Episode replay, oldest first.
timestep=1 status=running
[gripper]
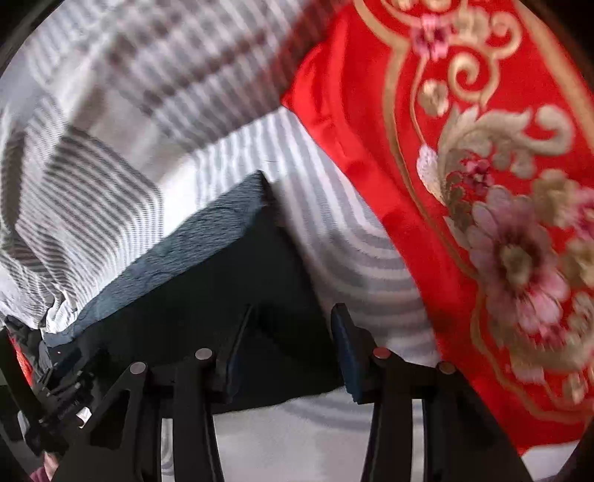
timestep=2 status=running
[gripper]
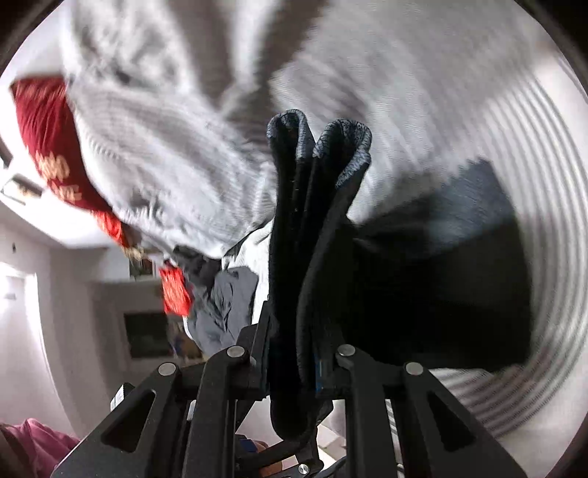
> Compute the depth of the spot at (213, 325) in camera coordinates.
0.966 metres
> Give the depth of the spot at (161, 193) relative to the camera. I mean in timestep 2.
0.527 metres
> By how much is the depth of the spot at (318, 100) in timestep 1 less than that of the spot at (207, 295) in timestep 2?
0.809 metres
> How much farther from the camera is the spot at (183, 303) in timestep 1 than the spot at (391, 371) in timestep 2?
0.105 metres
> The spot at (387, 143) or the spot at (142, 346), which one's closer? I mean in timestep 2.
the spot at (387, 143)
